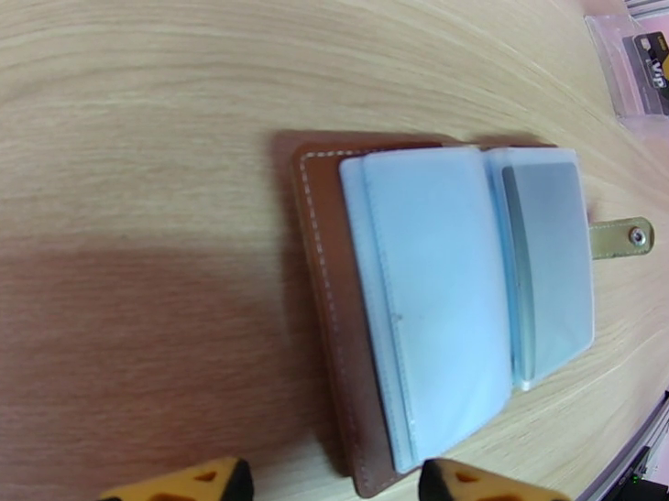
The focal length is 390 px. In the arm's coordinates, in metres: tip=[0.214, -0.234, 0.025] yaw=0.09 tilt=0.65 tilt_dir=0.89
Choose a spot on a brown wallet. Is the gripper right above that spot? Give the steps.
Brown wallet: at (321, 203)
Going straight down, the gripper lands at: (304, 447)
Offset right in the picture ~ 0.000 m
Offset up in the picture ~ 0.068 m
Picture right, in the arm's axes = (cos(yaw), sin(yaw)) = (cos(0.09), sin(0.09)) = (0.996, 0.090)
Picture up, in the arm's axes = (-sin(yaw), cos(yaw)) = (-0.090, 0.996)
Move = offset right * picture right + offset up * picture up = 0.000 * (0.996, 0.090) + 0.068 * (-0.090, 0.996) = (-0.006, 0.068) m
Goal = tip + move = (0.214, -0.234) + (-0.006, 0.068) = (0.208, -0.166) m
Distance to move = sqrt((-0.006)**2 + 0.068**2) = 0.068 m
Lined up (within 0.02 m)? 0.068 >= 0.02, so no
